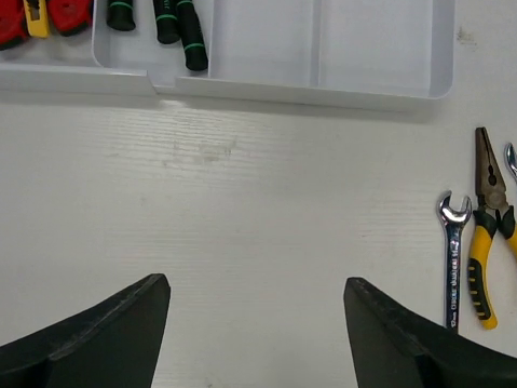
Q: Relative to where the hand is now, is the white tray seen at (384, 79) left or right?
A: It's right for the white tray seen at (384, 79).
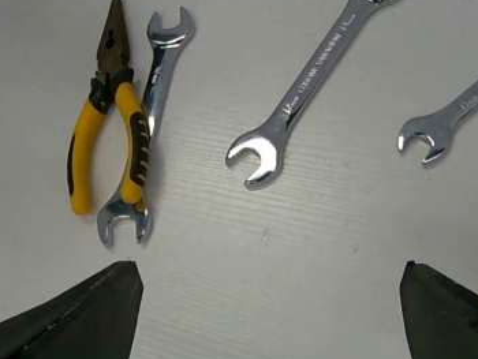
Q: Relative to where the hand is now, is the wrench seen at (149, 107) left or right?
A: It's left for the wrench seen at (149, 107).
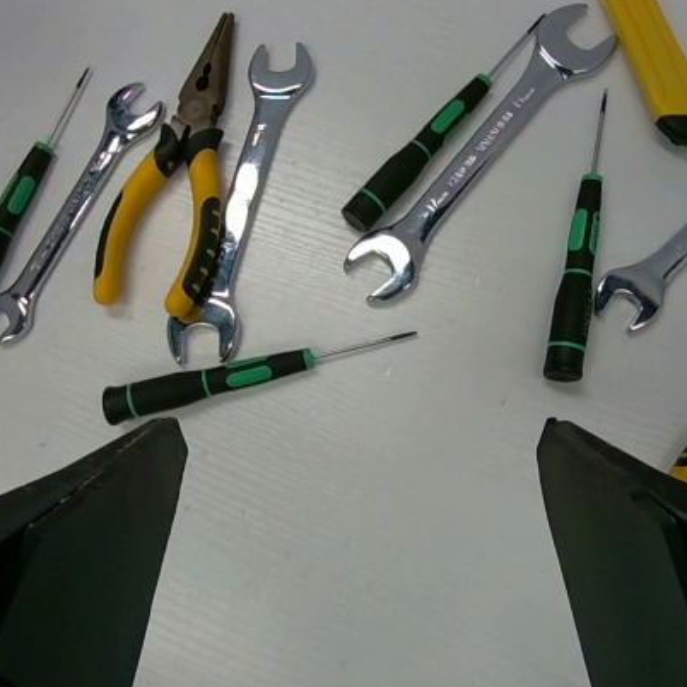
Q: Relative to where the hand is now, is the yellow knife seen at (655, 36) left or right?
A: It's right for the yellow knife seen at (655, 36).
